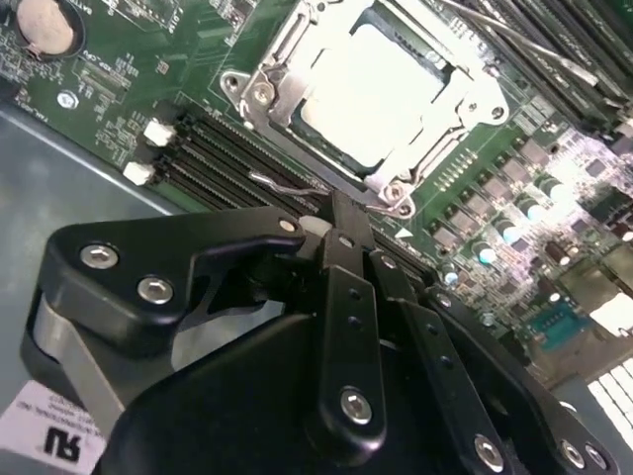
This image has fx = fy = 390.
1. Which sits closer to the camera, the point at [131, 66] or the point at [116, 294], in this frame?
point at [116, 294]
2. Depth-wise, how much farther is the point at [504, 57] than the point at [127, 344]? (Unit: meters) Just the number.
0.086
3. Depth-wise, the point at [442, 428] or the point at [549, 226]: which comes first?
point at [442, 428]
